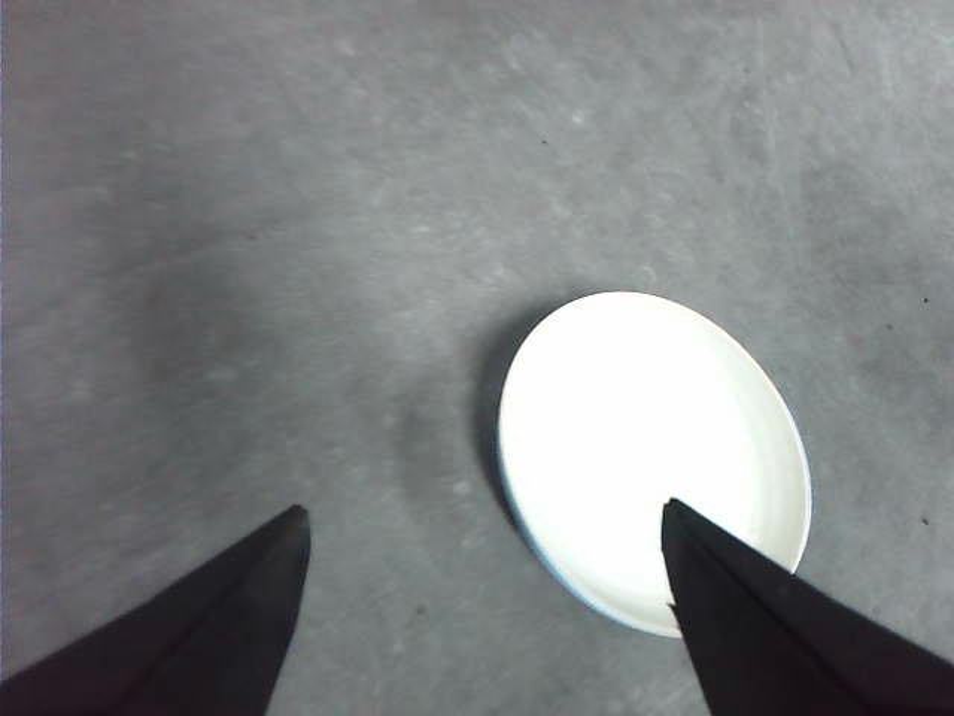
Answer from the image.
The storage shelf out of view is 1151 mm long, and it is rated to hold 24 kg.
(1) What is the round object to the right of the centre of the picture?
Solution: It is a white, shallow dish that looks like a plate or bowl.
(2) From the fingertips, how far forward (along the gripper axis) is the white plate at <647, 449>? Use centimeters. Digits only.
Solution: 27.1
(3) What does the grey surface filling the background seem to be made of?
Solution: Concrete or a similar stone-like material
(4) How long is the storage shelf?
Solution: 1151 mm
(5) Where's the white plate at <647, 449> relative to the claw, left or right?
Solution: right
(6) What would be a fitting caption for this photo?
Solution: A white dish rests on a dark grey surface near the two dark fingers of a gripper.
